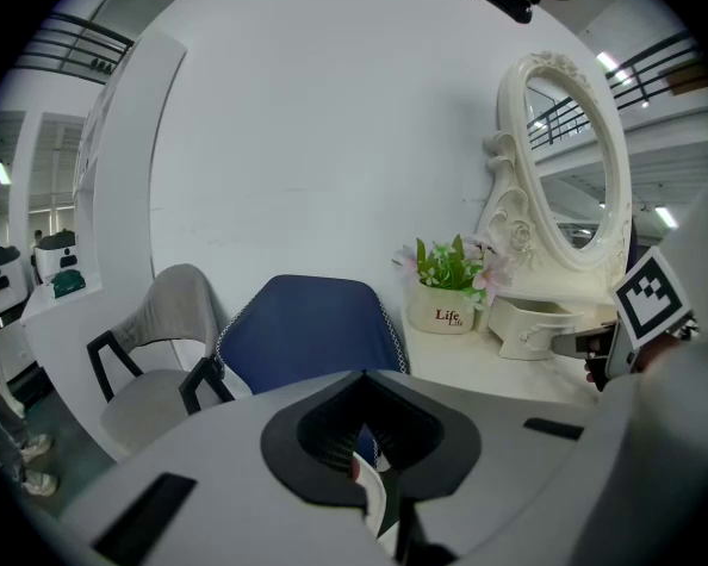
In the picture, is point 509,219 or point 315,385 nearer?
point 315,385

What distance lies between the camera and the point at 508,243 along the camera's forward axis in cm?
30.7

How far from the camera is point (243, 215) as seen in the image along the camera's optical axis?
0.438m

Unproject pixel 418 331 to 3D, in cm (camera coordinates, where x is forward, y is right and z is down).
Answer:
(28.8, 11.0, 8.3)

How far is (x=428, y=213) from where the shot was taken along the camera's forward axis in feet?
1.206

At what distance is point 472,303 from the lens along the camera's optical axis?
0.198 meters

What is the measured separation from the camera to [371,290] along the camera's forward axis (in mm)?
419

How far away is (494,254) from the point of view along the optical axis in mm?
188

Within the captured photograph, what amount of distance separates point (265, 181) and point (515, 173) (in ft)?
1.949

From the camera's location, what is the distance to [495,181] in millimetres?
311

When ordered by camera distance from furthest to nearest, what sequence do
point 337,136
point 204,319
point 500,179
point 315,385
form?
point 204,319 > point 337,136 > point 500,179 > point 315,385

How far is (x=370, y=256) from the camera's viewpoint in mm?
411

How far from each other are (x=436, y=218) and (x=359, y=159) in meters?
0.221

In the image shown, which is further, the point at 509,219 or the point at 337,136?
the point at 337,136

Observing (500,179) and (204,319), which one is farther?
(204,319)

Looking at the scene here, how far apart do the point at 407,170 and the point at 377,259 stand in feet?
0.695

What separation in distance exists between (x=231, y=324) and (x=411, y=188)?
0.535m

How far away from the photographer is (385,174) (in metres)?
0.363

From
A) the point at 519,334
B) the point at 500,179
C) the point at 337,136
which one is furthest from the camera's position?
the point at 337,136

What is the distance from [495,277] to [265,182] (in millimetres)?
528

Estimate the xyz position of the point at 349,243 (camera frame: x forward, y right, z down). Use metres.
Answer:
(0.412, -0.010, -0.091)

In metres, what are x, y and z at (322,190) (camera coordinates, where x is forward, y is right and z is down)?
(0.392, -0.075, -0.217)

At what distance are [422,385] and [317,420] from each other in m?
0.054
